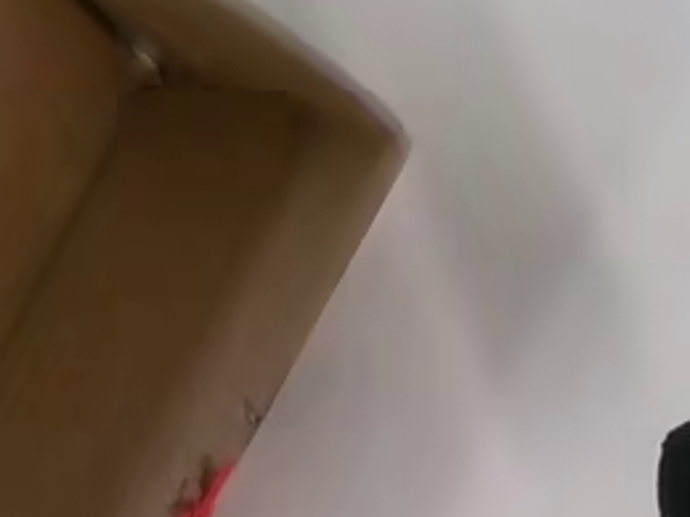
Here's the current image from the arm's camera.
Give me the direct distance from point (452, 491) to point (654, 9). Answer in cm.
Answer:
7.6
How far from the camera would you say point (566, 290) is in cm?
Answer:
15.3
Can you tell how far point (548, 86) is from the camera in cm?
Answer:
16.1
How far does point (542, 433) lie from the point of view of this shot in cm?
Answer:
14.8
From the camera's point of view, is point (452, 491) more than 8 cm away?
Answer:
Yes
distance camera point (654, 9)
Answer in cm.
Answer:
16.0
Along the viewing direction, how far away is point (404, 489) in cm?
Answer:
15.2
